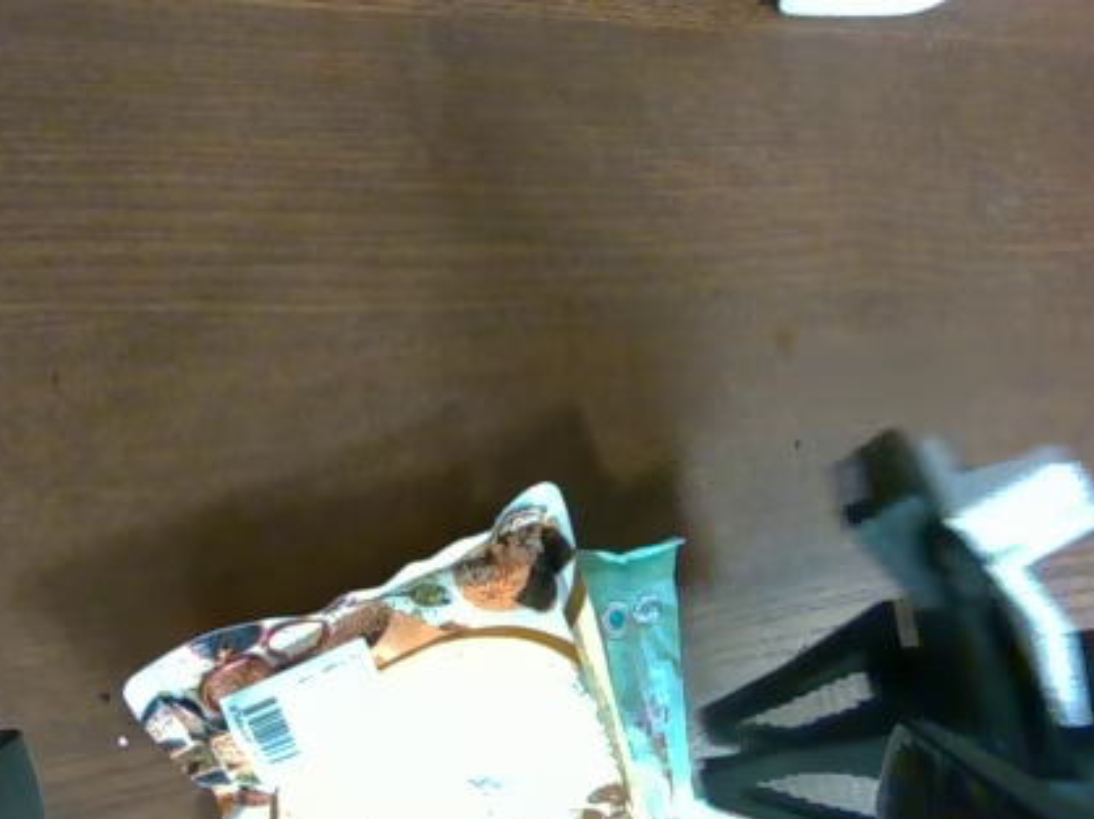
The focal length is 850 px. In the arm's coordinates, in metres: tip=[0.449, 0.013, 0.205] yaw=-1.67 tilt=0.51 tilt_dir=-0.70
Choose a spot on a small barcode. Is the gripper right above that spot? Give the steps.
Small barcode: at (263, 715)
Going straight down, the gripper lands at: (275, 547)
Error right in the image ≈ -0.007 m
Error up in the image ≈ -0.047 m
Image right, in the arm's axes = (cos(yaw), sin(yaw)) = (cos(-1.67), sin(-1.67)) = (-0.099, -0.995)
Image up, in the arm's axes = (-sin(yaw), cos(yaw)) = (0.995, -0.099)
Move = error right · image right + error up · image up = -0.007 · (-0.099, -0.995) + (-0.047) · (0.995, -0.099) = (-0.046, 0.012) m
Target = tip + move = (0.449, 0.013) + (-0.046, 0.012) = (0.403, 0.025) m
Length of the move = √((-0.046)² + 0.012²) = 0.048 m
Lined up (within 0.02 m)? 0.048 ≥ 0.02, so no
